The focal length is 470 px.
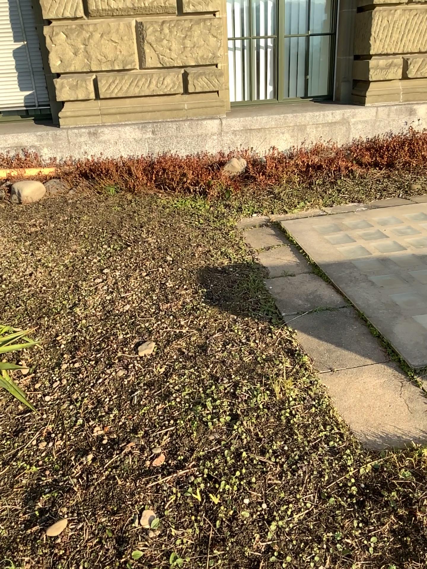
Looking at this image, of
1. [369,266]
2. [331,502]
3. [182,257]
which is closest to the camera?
[331,502]

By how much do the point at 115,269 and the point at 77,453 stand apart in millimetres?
1664

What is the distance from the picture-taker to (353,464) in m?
1.66

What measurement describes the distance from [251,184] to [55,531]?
12.8 ft

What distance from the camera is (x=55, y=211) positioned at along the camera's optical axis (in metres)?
4.41

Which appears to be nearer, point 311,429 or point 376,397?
point 311,429

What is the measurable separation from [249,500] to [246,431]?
30 cm

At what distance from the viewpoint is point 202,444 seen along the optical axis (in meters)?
1.74

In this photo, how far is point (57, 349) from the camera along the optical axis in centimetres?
237

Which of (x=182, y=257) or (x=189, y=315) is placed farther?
(x=182, y=257)

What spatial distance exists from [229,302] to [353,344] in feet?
2.52

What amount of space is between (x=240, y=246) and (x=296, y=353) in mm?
1445

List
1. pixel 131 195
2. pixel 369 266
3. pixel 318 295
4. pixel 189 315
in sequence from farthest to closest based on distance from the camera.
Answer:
pixel 131 195 → pixel 369 266 → pixel 318 295 → pixel 189 315

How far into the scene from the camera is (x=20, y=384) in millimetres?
2092

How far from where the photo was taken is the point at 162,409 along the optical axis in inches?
75.7

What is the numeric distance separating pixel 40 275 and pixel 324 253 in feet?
6.43

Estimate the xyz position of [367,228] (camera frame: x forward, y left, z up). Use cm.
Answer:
(372, -121, 39)

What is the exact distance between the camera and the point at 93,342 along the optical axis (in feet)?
7.90

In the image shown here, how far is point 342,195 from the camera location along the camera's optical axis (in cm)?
465

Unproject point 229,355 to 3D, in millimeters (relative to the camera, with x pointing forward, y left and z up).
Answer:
(2273, -79, -372)

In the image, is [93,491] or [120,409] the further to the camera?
[120,409]

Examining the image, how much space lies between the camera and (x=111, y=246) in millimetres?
3592

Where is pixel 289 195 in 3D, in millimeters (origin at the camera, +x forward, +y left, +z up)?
(4676, -756, 817)
